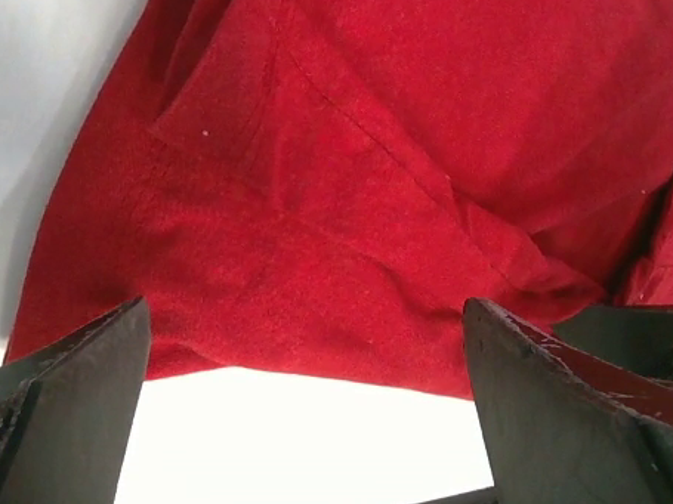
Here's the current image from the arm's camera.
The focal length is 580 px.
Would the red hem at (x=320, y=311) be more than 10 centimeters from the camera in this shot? yes
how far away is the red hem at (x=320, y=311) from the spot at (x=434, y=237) 5 centimeters
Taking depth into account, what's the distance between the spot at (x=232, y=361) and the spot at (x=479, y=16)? 15 centimeters
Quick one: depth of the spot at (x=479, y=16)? 21 centimeters
